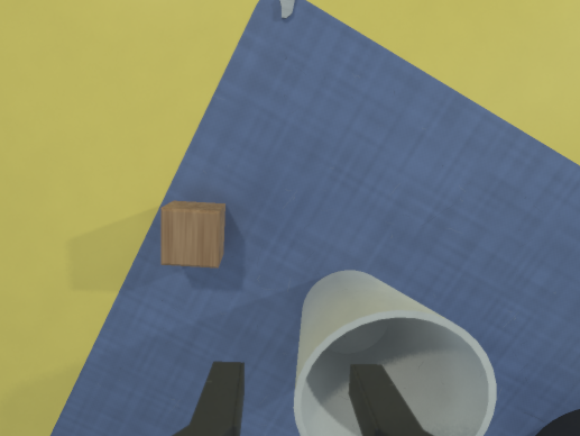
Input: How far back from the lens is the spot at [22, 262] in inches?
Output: 8.5 inches
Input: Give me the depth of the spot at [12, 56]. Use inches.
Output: 7.7 inches
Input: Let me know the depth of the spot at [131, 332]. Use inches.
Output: 9.0 inches
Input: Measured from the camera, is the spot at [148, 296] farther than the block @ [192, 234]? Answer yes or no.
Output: yes
